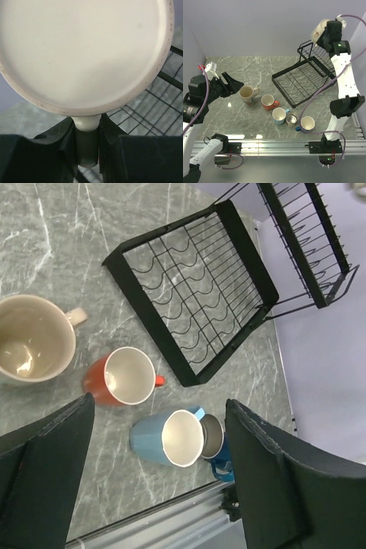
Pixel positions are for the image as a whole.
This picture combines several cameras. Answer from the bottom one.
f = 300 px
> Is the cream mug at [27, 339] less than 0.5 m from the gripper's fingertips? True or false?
true
